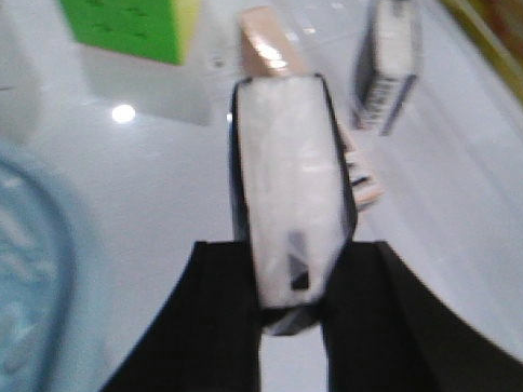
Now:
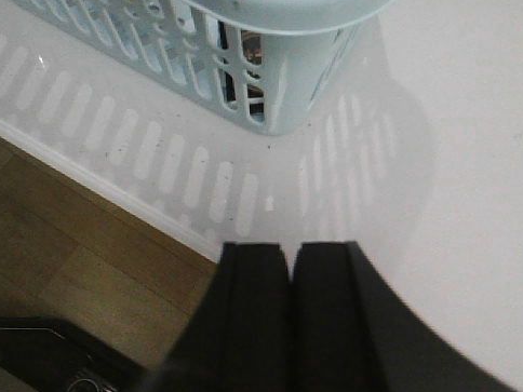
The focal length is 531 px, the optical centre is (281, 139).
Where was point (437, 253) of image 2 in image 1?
out of view
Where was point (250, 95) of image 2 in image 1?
out of view
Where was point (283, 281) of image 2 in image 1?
on the gripper
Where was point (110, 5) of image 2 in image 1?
out of view
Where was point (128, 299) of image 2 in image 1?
out of view
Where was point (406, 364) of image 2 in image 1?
on the gripper
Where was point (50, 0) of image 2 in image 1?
out of view
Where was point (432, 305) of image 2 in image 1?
out of view
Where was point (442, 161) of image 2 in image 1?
out of view
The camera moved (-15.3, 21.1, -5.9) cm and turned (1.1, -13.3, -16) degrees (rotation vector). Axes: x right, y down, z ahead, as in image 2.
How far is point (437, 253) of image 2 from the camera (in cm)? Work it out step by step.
Match in image 1: out of view, so can't triangulate
Depth by eye ≈ 34.4 cm
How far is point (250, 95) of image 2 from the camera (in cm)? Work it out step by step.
Match in image 1: out of view, so can't triangulate
Depth by eye ≈ 34.5 cm
